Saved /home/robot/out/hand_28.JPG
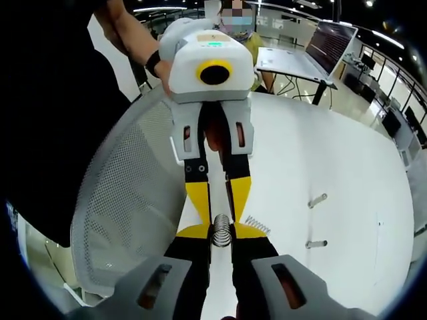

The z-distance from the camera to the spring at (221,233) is 10.6 centimetres.
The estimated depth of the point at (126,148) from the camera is 21.5 centimetres.
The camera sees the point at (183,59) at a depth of 7.7 centimetres.
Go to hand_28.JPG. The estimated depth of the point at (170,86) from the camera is 10.3 centimetres.
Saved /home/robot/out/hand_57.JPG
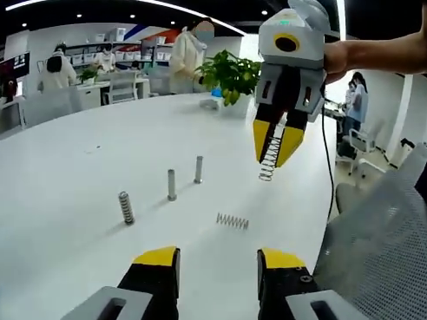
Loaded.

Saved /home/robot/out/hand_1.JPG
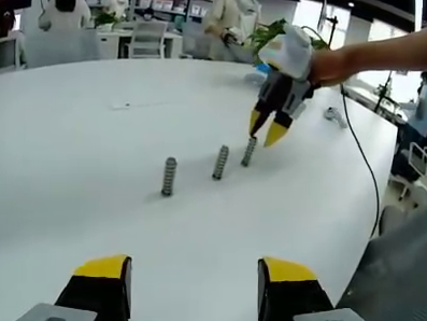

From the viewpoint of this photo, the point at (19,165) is 27.2 centimetres away.
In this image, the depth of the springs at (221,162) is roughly 34.9 centimetres.
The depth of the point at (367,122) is 108.3 centimetres.
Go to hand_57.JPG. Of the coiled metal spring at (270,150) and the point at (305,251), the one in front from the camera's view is the coiled metal spring at (270,150).
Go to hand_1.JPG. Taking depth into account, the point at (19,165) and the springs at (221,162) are 33.5 centimetres apart.
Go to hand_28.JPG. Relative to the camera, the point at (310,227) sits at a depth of 22.8 centimetres.
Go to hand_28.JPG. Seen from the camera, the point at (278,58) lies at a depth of 39.8 centimetres.
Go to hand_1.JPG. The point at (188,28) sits 227.2 centimetres from the camera.
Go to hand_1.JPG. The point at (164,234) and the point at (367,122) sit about 129.6 centimetres from each other.
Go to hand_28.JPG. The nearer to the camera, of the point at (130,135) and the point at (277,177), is the point at (130,135).
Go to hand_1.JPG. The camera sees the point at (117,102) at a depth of 53.9 centimetres.
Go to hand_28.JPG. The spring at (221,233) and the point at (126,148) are 21.9 centimetres apart.
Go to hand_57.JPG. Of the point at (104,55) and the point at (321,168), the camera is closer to the point at (321,168).
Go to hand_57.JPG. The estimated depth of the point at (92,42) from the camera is 348.2 centimetres.
